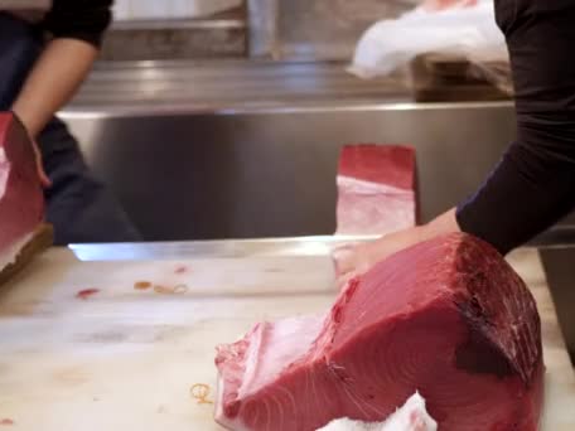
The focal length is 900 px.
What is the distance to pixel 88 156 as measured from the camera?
2066 mm

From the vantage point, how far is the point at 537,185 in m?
0.97

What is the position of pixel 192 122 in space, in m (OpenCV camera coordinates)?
(-0.21, -0.21, 2.02)

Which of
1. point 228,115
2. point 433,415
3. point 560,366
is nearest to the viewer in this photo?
point 433,415

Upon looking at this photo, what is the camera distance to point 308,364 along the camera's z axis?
35.4 inches

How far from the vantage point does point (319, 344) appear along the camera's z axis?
94 cm

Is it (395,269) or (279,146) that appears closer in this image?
(395,269)

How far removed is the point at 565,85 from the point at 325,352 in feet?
1.19

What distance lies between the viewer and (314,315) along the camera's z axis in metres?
1.07

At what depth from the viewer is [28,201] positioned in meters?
1.42

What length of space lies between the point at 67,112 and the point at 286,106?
1.64 feet

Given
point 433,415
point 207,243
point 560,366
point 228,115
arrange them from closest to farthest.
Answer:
point 433,415, point 560,366, point 207,243, point 228,115

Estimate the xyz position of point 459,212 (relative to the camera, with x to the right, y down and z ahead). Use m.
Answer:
(0.21, 0.00, 1.07)

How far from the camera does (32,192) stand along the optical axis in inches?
56.6

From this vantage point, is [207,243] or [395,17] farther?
[395,17]

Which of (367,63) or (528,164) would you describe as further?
(367,63)

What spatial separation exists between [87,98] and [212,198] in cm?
40

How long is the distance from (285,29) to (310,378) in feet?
5.29

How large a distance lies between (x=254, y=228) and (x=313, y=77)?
0.45 meters

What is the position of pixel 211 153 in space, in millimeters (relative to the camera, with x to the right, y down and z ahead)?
(-172, -141, 2041)

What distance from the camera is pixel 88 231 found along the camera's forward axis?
5.70 ft

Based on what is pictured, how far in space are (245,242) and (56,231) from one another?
42cm

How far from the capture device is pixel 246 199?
2.06 m
